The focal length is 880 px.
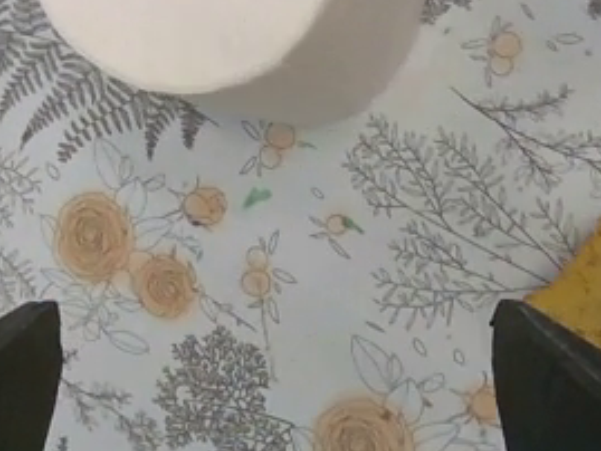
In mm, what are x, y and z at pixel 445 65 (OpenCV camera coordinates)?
(55, -60, 332)

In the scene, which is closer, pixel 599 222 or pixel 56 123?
pixel 599 222

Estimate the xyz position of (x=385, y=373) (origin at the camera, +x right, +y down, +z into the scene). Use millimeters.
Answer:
(33, 58, 344)

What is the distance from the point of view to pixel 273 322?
0.359 meters

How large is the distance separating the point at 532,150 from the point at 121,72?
15.2 cm

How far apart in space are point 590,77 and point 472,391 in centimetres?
12.4

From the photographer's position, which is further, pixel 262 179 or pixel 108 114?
pixel 108 114

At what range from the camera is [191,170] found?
369mm

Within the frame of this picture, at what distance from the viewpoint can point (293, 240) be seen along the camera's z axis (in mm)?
354

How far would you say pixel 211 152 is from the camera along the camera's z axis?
36.5cm

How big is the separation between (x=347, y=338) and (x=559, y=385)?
0.236 m

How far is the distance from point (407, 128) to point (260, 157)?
0.062 metres

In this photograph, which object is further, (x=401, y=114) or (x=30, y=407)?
(x=401, y=114)

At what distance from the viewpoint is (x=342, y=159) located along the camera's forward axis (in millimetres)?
346

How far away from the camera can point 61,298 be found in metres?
0.392

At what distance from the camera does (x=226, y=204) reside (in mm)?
364

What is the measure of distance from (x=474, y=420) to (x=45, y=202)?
0.208 metres

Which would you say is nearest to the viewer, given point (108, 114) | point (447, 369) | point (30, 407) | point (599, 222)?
point (30, 407)

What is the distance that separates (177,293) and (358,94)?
0.383 ft

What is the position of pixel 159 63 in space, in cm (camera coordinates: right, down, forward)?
(-4.2, -4.8, 25.9)

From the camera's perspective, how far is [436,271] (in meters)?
0.336

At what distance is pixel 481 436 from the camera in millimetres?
332

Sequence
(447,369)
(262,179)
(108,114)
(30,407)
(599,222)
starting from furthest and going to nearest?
(108,114) → (262,179) → (447,369) → (599,222) → (30,407)
